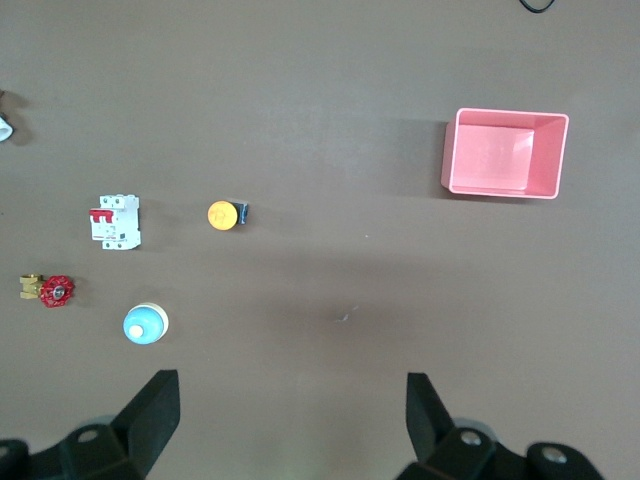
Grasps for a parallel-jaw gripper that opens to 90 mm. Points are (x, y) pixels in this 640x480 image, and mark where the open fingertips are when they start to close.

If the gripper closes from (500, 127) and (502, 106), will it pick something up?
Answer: Yes

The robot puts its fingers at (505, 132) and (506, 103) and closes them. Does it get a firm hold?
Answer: Yes

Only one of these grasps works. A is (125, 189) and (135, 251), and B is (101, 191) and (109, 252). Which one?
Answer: B

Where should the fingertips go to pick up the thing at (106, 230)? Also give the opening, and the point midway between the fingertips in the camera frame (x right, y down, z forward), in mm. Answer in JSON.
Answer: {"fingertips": [[111, 191], [122, 252]], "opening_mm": 90, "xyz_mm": [-299, -28, 560]}

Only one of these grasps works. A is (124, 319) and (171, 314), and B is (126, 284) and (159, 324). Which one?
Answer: A

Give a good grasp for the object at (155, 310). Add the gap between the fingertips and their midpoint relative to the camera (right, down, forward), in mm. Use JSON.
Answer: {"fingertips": [[132, 302], [165, 341]], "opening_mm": 81, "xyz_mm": [-277, 128, 614]}

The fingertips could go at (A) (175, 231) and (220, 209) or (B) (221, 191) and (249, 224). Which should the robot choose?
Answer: B

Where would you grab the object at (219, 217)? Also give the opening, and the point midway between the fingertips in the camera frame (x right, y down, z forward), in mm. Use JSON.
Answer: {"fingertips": [[221, 193], [235, 233]], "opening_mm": 59, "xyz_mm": [-132, -39, 543]}

